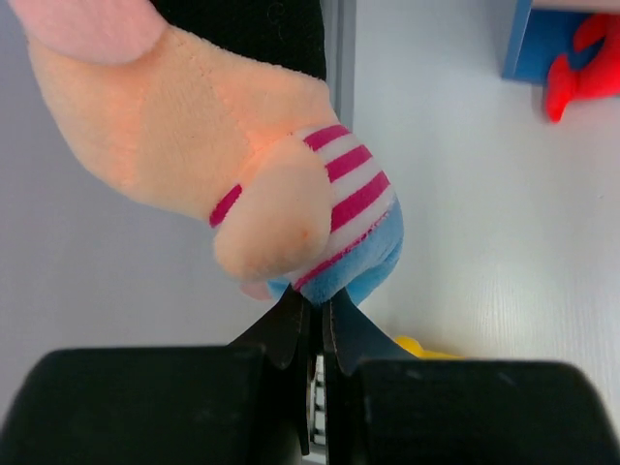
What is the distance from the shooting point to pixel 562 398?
0.101ft

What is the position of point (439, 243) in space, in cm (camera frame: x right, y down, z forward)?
(14.5, 1.2, 44.2)

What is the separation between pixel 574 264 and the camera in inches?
15.32

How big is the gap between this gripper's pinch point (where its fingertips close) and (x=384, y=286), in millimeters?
326

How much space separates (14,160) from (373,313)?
2.055ft

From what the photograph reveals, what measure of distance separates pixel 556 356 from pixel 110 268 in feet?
1.838

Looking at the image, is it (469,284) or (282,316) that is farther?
(469,284)

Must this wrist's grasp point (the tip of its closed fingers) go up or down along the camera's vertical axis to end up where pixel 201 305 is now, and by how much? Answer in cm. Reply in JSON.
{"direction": "down", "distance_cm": 6.9}

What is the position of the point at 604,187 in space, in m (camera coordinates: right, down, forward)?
(0.299, -0.047, 0.388)

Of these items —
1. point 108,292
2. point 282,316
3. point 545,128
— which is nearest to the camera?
point 282,316

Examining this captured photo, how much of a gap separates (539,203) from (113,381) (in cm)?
46.0

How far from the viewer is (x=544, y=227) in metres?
0.403

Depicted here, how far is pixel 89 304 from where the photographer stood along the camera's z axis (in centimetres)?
53.4

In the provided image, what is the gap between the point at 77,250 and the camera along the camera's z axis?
557mm

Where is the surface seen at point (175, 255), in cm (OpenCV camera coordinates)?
(-18.1, 2.9, 49.2)

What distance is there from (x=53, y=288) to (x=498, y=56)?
27.07 inches

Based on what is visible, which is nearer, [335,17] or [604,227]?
[604,227]

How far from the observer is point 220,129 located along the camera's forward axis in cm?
11.5

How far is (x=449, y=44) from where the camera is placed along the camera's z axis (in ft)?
1.526

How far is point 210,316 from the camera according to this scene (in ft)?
1.484

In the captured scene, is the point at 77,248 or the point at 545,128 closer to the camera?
the point at 545,128

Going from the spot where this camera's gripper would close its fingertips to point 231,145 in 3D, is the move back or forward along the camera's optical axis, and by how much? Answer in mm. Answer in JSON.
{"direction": "back", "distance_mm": 32}

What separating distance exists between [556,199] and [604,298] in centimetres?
11.1

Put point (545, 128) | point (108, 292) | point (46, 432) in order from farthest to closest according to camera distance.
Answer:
point (108, 292)
point (545, 128)
point (46, 432)

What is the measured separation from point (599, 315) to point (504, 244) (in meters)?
0.111

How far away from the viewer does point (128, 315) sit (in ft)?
1.657

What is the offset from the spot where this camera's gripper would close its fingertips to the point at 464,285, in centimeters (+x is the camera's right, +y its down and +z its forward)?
(16.8, 4.0, 27.8)
